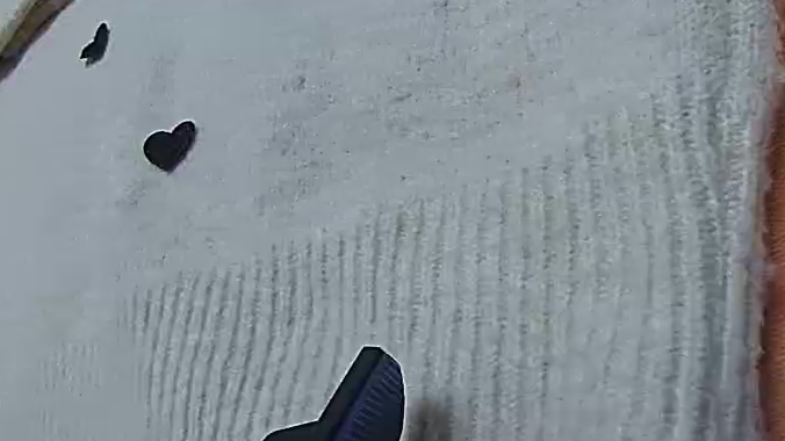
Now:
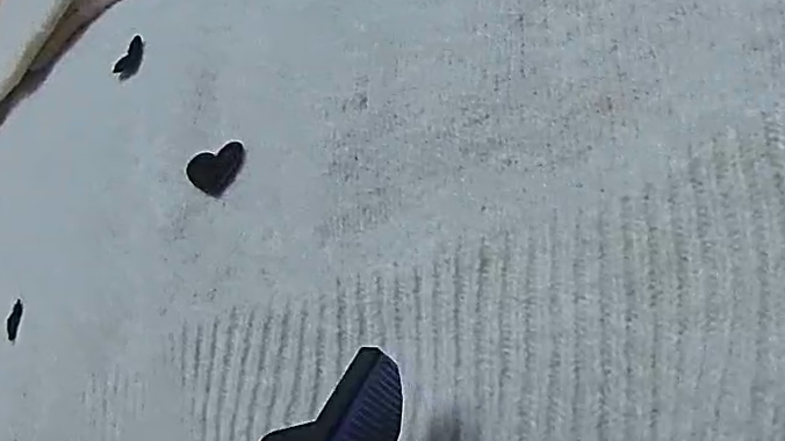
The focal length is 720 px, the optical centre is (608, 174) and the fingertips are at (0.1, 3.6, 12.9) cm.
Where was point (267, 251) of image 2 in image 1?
[212, 221]
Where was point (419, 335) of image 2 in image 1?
[342, 295]
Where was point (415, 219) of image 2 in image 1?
[342, 189]
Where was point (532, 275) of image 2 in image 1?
[441, 239]
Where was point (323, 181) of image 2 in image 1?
[263, 156]
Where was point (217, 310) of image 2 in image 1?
[166, 275]
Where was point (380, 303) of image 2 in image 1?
[309, 266]
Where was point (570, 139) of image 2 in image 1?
[482, 115]
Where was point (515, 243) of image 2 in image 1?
[428, 210]
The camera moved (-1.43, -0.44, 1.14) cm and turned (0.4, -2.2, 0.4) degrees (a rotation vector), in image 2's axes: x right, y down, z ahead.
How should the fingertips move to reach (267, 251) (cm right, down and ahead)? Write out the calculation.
Match in image 1: (212, 221)
Lens distortion: large, but it mostly cancels out here
With the camera's turn undone = (212, 221) rotated by (-0.4, 2.2, -0.4) degrees = (247, 228)
Parallax in y = 228 - 251 = -23 px
Pixels from centre = 228 - 174 = 54 px
Depth = (focal length * move down - pixels from centre * move ahead) / parallax = (720 * (-0.44) - 54 * 1.14) / (-23) = (-316.8 - 61.56) / (-23) = -378.36 / (-23) = 16.5 cm
Right of the camera ≈ -8.5 cm
Down from the camera ≈ 1.9 cm
Offset = (right, down, depth) - fingertips = (-8.5, 1.9, 16.5) - (0.1, 3.6, 12.9) = (-8.6, -1.7, 3.6) cm
Between the fingers? no
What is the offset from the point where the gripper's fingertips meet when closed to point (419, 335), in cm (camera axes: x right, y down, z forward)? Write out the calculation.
Match in image 1: (342, 295)
Lens distortion: too large to triangulate
Depth ≈ 13.7 cm
Right of the camera ≈ -3.8 cm
Down from the camera ≈ 3.2 cm
Offset = (right, down, depth) - fingertips = (-3.8, 3.2, 13.7) - (0.1, 3.6, 12.9) = (-3.9, -0.4, 0.8) cm
Between the fingers? maybe
